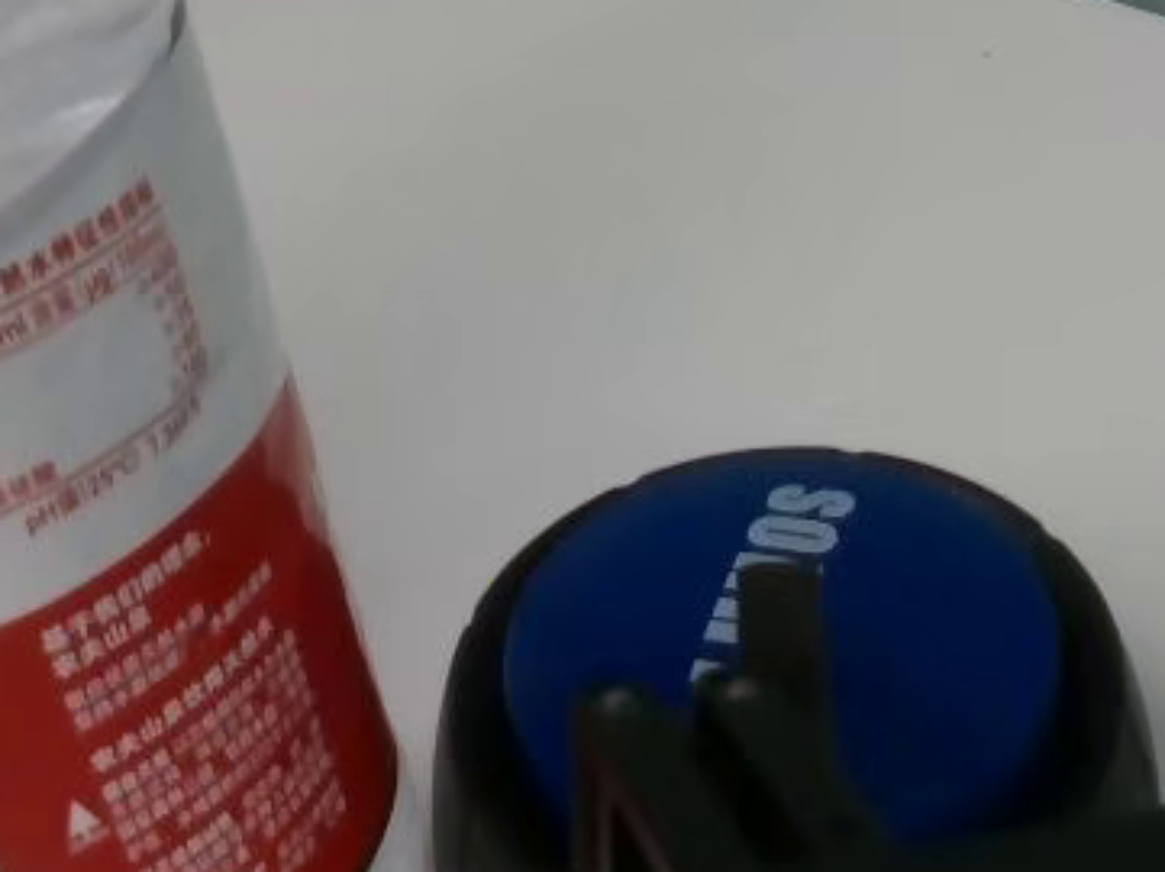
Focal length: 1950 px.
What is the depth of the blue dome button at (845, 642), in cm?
22.3
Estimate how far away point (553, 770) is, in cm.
21.0
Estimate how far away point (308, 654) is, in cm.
18.3
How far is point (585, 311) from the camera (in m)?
0.35
